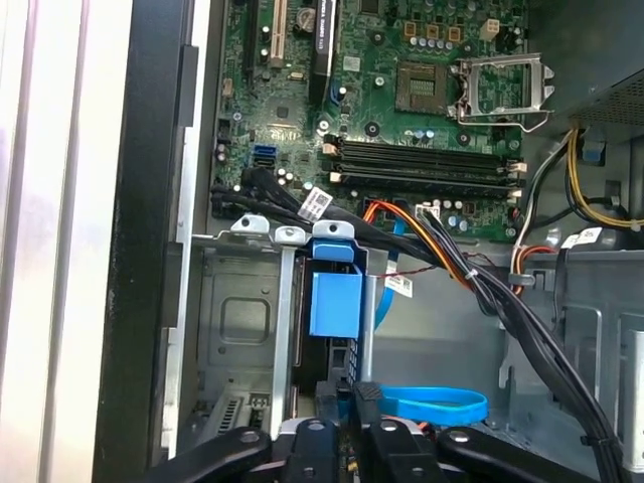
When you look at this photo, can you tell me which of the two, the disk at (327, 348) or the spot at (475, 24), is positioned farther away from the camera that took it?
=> The spot at (475, 24) is deeper.
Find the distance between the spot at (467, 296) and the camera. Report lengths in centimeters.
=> Looks like 33.6 centimeters.
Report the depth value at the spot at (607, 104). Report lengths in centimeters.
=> I'd say 27.1 centimeters.
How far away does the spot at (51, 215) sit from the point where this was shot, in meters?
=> It's about 0.306 meters away.
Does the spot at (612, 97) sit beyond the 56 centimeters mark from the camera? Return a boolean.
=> False
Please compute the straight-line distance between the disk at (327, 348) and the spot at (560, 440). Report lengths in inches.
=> Estimated: 8.1 inches.
